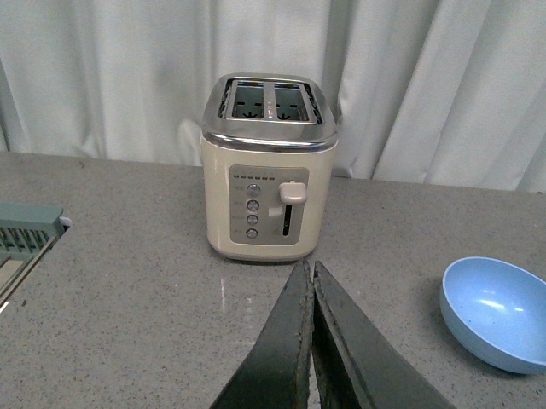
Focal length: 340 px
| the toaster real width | 5.6 in |
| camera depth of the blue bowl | 16.3 in |
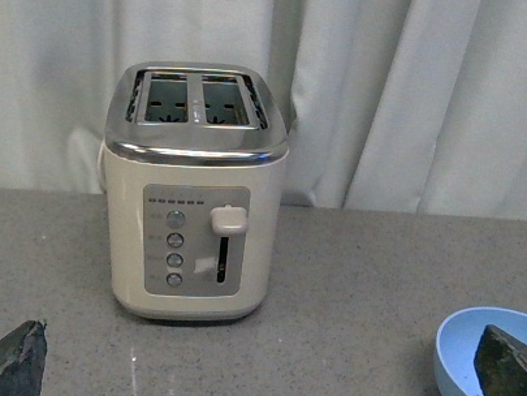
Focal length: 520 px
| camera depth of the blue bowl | 17.7 in |
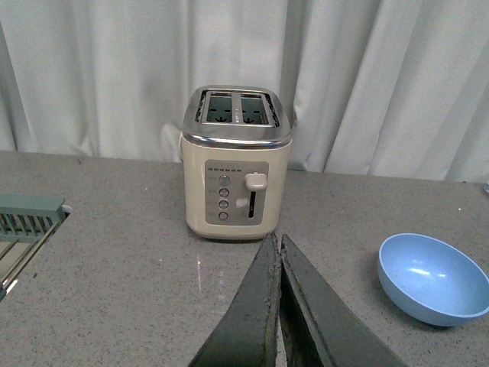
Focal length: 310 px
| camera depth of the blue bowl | 17.1 in |
